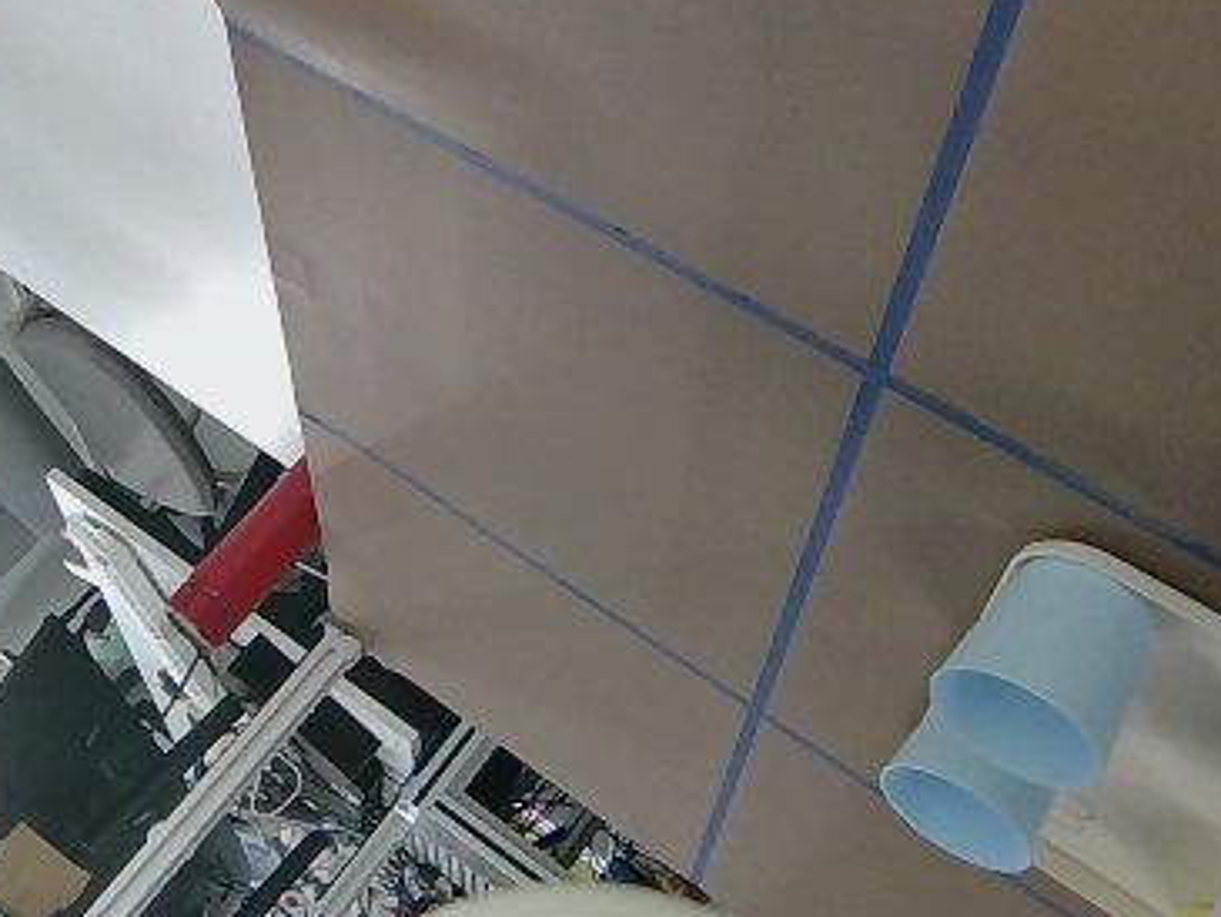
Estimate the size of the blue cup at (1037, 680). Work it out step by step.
Actual size ≈ 9.7 cm
Opposite edges: (1004, 766), (1082, 566)
Apparent size = √((1082 − 1004)² + (766 − 566)²) = 215 px
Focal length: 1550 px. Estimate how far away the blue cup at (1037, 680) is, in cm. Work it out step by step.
Distance from the camera = focal length × actual size ÷ apparent size = 1550 × 9.7 ÷ 215 = 69.9 cm
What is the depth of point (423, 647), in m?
1.381
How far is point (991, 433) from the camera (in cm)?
67.8
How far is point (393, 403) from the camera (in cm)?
106.2
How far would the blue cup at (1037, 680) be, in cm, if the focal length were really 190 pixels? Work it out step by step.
Distance from the camera = focal length × actual size ÷ apparent size = 190 × 9.7 ÷ 215 = 8.6 cm
